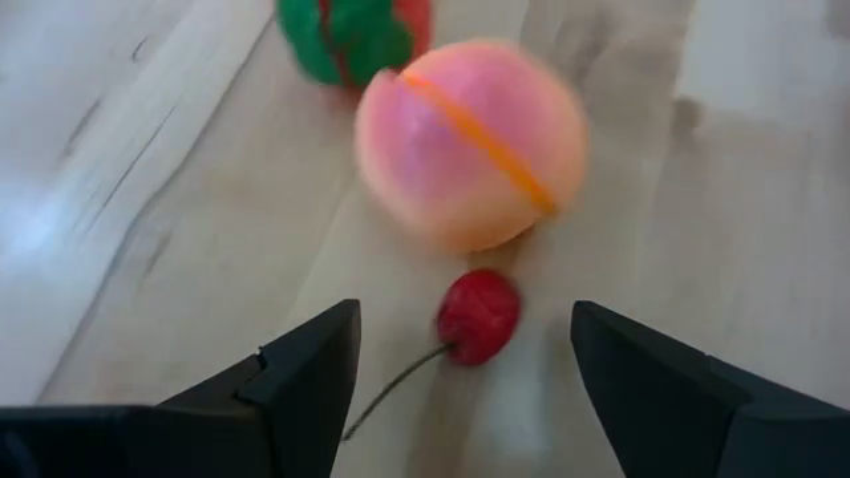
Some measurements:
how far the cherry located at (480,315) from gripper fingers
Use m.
Roughly 0.006 m.
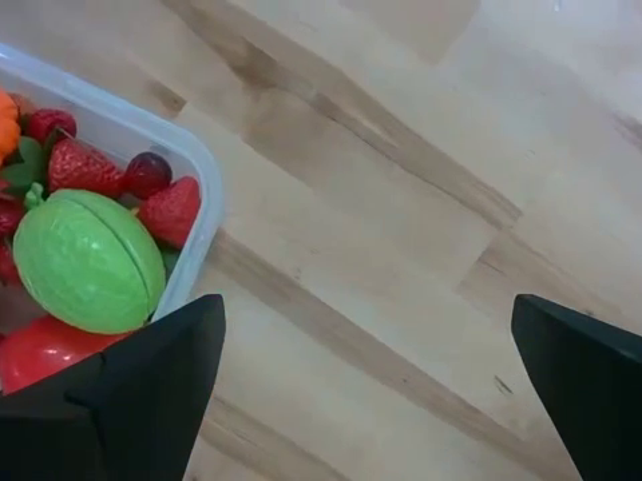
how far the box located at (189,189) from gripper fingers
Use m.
Roughly 0.138 m.
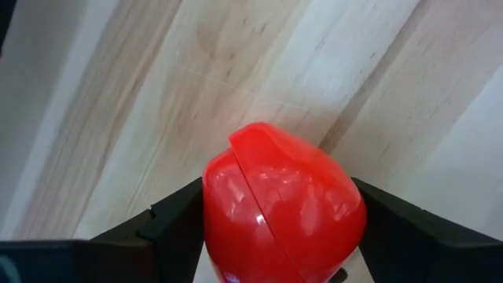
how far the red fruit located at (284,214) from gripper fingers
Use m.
Roughly 0.033 m.
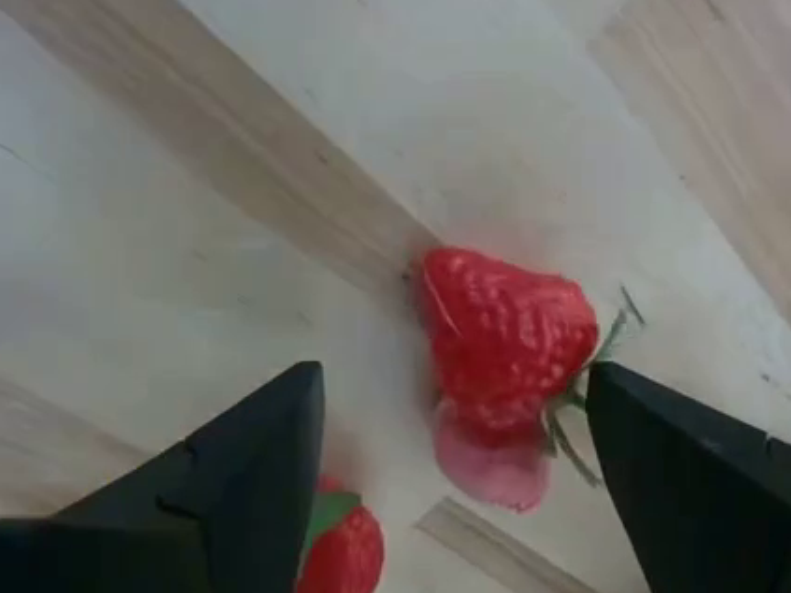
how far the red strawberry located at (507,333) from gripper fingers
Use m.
Roughly 0.012 m.
